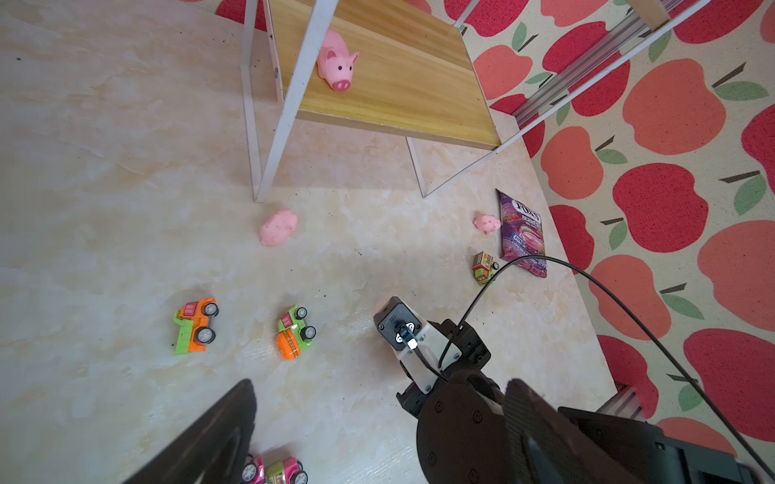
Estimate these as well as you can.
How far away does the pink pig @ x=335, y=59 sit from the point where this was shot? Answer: Approximately 22.9 cm.
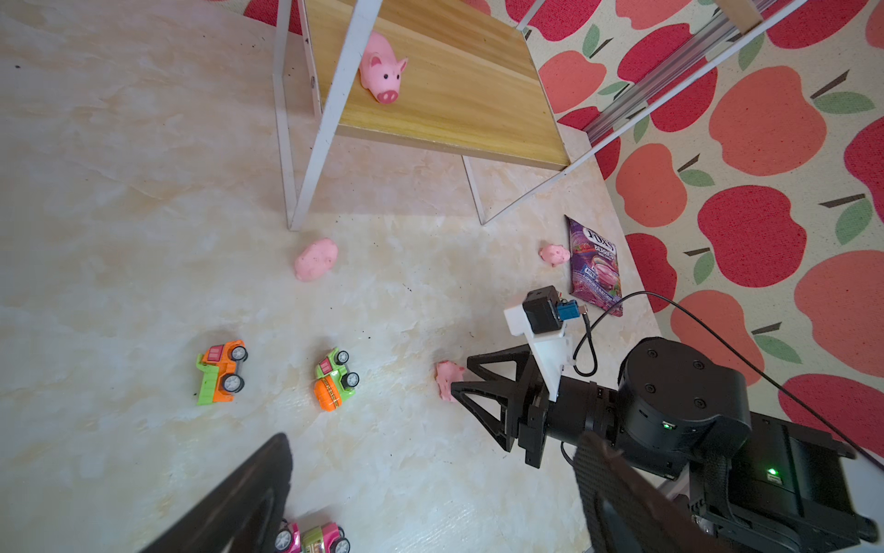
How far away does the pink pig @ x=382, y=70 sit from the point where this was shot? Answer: Approximately 23.0 cm.
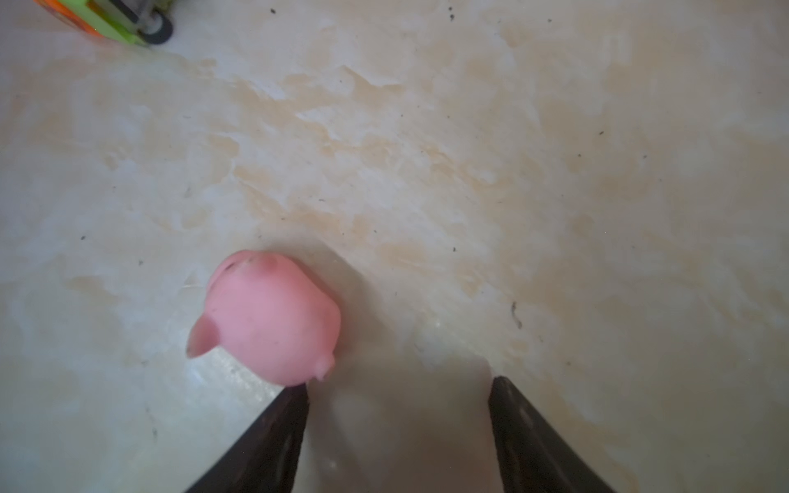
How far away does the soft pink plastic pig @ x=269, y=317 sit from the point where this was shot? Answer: Approximately 8.2 cm.
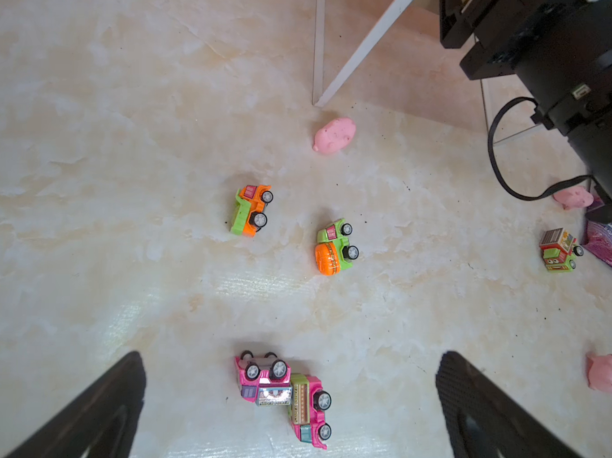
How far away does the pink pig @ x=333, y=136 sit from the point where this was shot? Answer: Approximately 32.8 cm.
